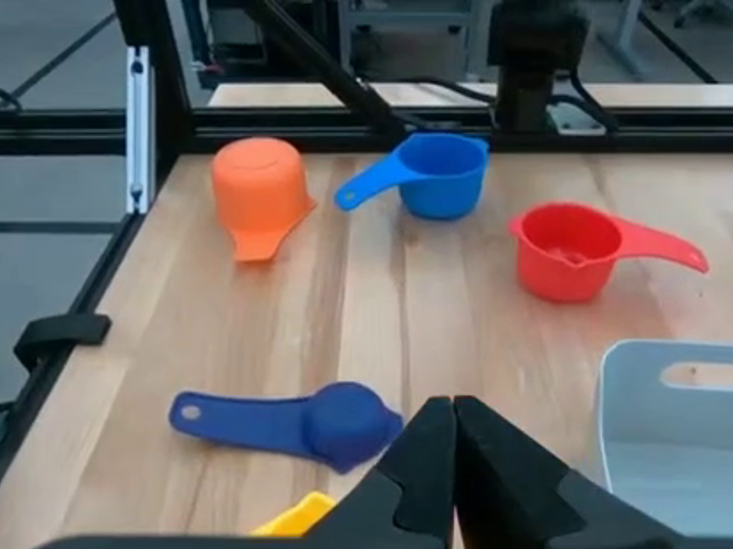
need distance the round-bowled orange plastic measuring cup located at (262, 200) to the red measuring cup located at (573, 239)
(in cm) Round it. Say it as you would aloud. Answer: Twenty-five centimetres
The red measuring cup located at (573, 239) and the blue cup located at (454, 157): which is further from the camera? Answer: The blue cup
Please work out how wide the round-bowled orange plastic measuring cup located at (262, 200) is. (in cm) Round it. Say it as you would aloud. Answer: Eight centimetres
